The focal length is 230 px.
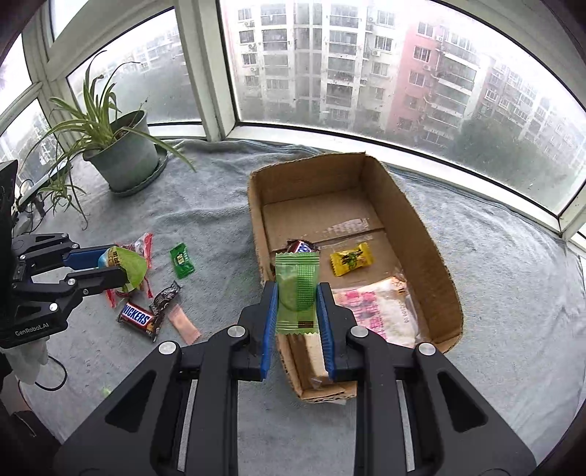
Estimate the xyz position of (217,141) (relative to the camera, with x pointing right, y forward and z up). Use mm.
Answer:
(-152, 400, 178)

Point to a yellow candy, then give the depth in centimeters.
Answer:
(351, 258), 25.3 centimeters

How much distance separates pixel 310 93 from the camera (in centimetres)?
33.0

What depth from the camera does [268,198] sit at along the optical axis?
30.3 centimetres

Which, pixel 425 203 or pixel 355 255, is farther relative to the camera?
pixel 425 203

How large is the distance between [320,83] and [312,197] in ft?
0.636

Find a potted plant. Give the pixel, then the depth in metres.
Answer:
[121, 157], 0.286 metres

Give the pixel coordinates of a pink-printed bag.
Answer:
[377, 311]

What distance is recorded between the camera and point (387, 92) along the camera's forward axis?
28.5 cm

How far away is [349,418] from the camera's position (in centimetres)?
16.3

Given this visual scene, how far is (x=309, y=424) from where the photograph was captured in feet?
0.531

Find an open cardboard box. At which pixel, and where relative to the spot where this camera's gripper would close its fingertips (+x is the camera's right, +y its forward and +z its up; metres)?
(418, 234), offset (0.135, 0.094, 0.033)

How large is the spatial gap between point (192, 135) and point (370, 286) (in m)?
0.445

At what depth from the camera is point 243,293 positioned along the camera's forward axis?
0.802 ft

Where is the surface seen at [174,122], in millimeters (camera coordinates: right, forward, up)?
(-288, 441, 263)

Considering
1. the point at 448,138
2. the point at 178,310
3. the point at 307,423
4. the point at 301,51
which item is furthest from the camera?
the point at 448,138

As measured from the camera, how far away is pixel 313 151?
14.41 inches

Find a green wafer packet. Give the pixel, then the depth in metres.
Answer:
[297, 293], 0.117 metres

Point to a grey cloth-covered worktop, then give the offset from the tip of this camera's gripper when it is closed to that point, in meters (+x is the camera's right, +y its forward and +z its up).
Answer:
(205, 220), offset (-0.127, 0.172, 0.053)

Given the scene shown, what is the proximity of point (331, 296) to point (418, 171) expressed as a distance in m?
0.337

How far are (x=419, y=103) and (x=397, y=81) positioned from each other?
5.1cm

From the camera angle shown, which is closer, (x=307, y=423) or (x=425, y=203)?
(x=307, y=423)

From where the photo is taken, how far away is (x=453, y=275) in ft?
0.800
